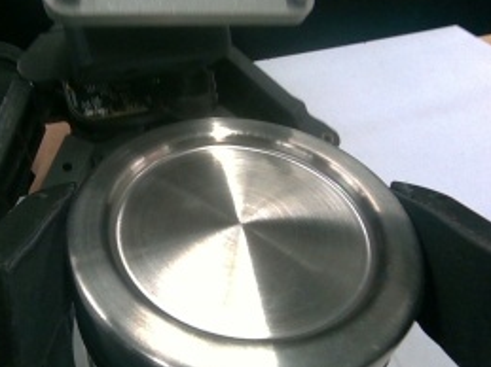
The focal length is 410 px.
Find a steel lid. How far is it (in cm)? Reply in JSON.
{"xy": [243, 250], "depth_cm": 7.4}
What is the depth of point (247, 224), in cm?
7.8
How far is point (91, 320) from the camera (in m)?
0.07
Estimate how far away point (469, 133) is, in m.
0.36
